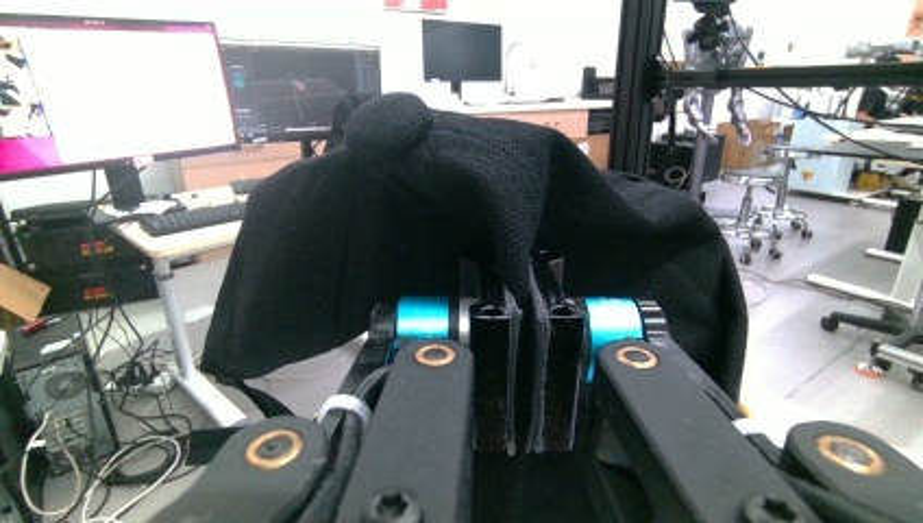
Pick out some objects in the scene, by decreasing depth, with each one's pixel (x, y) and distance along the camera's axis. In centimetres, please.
black computer tower: [671, 166], 351.4 cm
wooden cabinet: [573, 123], 335.9 cm
office chair: [780, 212], 319.6 cm
computer monitor: [456, 53], 312.4 cm
office chair: [745, 225], 303.2 cm
cardboard box: [597, 147], 290.2 cm
wooden cabinet: [251, 160], 219.1 cm
black computer tower: [85, 264], 211.2 cm
computer monitor: [281, 92], 157.5 cm
black keyboard: [170, 223], 120.1 cm
black computer tower: [53, 369], 118.1 cm
computer monitor: [77, 94], 115.9 cm
white desk: [162, 251], 106.3 cm

